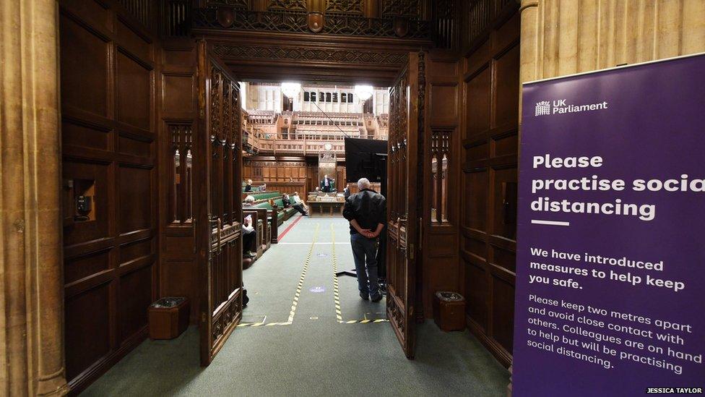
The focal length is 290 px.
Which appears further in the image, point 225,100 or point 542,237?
point 225,100

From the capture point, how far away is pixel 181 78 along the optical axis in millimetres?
2928

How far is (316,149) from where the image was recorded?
1725 centimetres

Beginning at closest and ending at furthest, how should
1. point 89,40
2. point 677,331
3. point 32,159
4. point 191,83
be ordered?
point 677,331, point 32,159, point 89,40, point 191,83

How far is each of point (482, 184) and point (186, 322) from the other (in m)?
3.18

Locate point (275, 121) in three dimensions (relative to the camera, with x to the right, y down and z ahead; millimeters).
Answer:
(-5127, -5103, 19500)

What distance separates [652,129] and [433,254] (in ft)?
7.19

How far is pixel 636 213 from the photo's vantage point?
1.14m

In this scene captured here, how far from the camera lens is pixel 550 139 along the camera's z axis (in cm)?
131

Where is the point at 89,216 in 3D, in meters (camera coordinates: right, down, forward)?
(-1.95, 0.13, 2.17)

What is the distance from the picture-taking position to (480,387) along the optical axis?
2.12 metres

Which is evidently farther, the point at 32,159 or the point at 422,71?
the point at 422,71

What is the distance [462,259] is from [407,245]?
0.93 meters

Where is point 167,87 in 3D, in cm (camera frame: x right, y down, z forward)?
(-184, -111, 292)

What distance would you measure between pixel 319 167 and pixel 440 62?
14.0 meters

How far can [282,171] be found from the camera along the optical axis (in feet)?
57.0

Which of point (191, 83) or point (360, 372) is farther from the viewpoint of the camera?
point (191, 83)

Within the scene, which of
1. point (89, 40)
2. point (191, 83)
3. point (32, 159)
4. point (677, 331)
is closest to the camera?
point (677, 331)

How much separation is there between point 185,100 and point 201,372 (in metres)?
2.47

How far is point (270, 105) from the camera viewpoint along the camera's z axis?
79.8 ft

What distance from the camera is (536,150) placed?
1.34 m

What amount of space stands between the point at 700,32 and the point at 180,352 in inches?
152

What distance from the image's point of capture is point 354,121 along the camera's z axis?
812 inches
